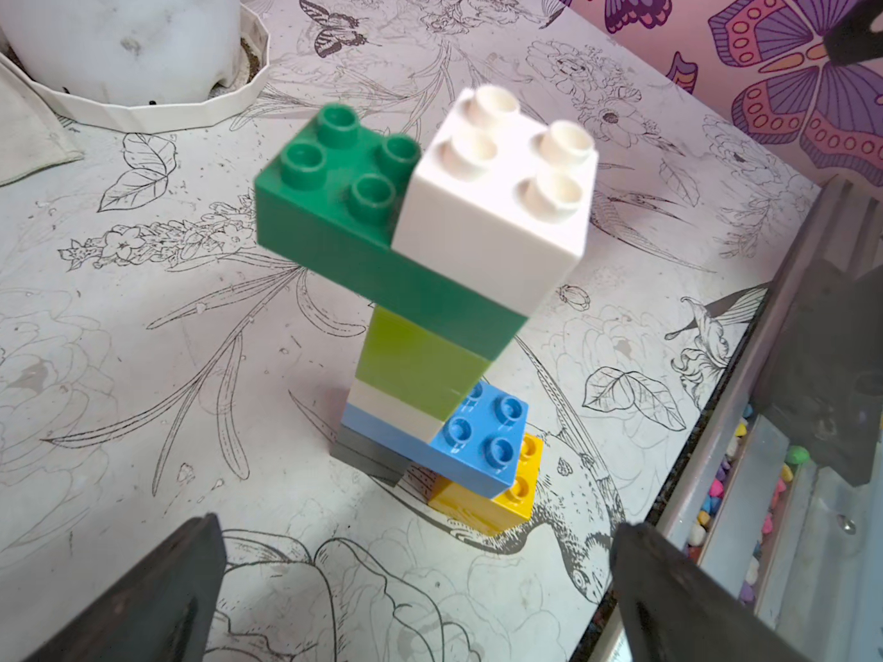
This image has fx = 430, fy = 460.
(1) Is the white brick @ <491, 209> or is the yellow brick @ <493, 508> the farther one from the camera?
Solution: yellow brick
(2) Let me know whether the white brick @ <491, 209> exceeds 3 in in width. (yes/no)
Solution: No.
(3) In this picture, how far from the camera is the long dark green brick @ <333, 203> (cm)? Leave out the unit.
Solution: 8.9
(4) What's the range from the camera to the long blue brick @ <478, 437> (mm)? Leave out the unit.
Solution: 155
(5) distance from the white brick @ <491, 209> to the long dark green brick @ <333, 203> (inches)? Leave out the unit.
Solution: 1.3
